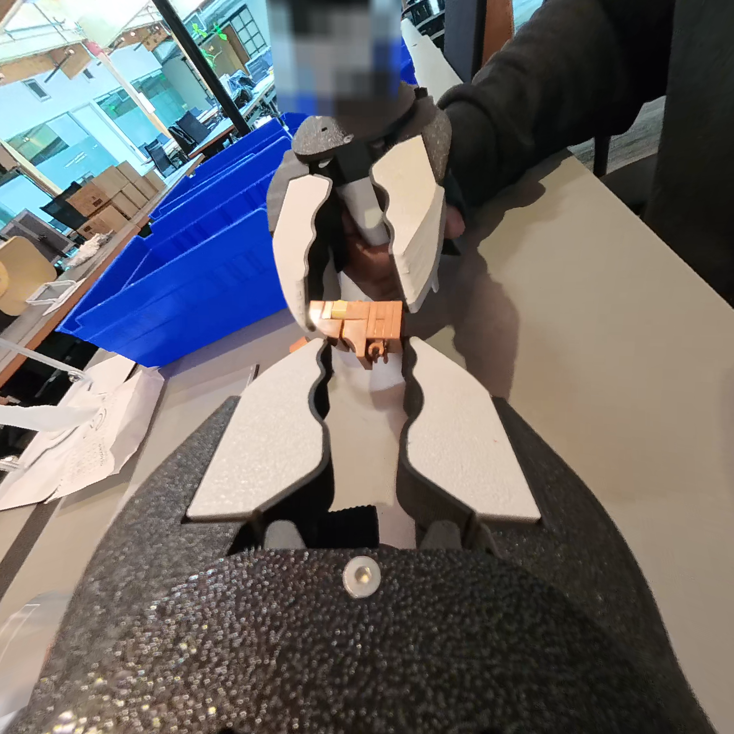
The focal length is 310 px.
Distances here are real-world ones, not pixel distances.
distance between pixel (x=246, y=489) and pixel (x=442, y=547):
4 centimetres
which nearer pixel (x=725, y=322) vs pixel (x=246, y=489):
Pixel (x=246, y=489)
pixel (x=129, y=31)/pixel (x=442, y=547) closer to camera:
Pixel (x=442, y=547)
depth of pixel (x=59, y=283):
156 centimetres
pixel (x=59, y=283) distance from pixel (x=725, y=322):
227 centimetres
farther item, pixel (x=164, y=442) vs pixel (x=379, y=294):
Pixel (x=164, y=442)
